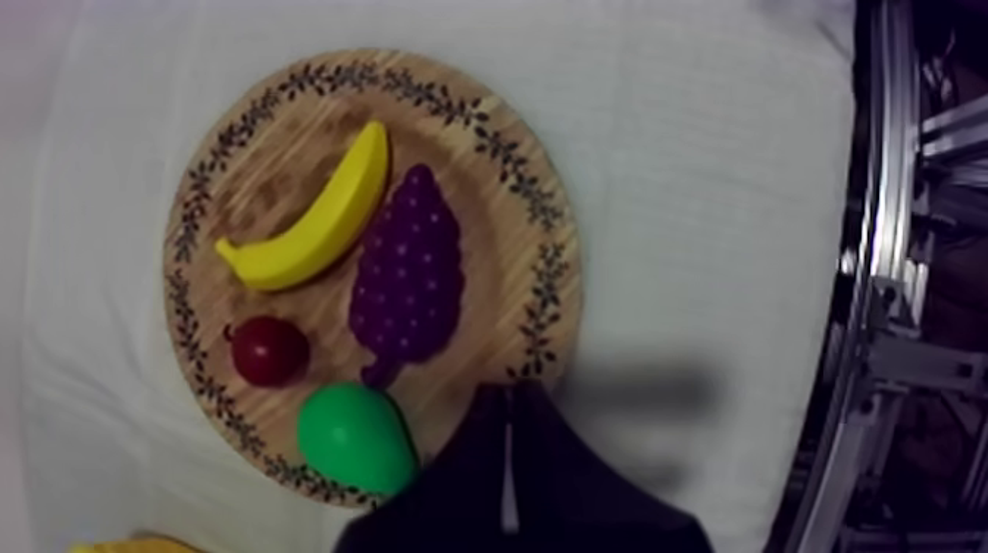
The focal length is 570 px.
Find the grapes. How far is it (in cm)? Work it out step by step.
Pixel: (403, 281)
Edge pixels: (358, 270), (464, 287)
Size in pixels = √((464 - 358)² + (287 - 270)²) = 107 px
Physical size ≈ 6.7 cm
Depth = focal length · physical size / size in pixels = 570 · 6.7 / 107 = 35.7 cm
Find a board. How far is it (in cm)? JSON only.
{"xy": [507, 236], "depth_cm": 36.2}
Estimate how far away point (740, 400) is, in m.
0.35
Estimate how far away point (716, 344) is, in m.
0.35
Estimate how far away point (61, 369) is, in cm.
45.0
